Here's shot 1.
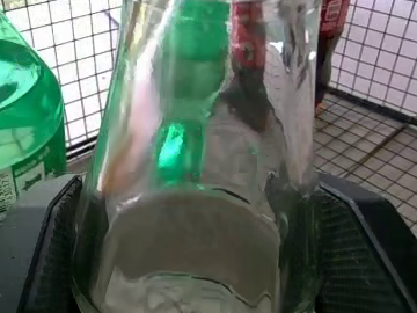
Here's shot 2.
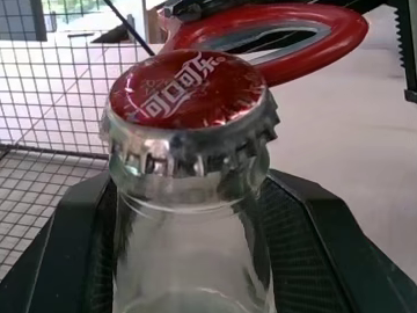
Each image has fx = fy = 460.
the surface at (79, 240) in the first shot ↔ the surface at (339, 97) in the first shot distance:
13.1 in
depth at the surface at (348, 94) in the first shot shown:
15.1 in
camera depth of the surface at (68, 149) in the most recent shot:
15.2 in
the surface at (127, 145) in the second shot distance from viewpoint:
2.9 in
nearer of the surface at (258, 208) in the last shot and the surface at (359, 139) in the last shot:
the surface at (258, 208) in the last shot
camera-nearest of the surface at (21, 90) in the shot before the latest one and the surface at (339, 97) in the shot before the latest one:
the surface at (21, 90) in the shot before the latest one
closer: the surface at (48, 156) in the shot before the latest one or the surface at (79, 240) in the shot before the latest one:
the surface at (79, 240) in the shot before the latest one
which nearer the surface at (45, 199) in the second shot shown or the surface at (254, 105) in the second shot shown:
the surface at (254, 105) in the second shot shown
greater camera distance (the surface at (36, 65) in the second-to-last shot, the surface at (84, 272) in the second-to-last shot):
the surface at (36, 65) in the second-to-last shot
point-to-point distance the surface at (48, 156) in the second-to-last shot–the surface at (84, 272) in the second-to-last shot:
2.8 in
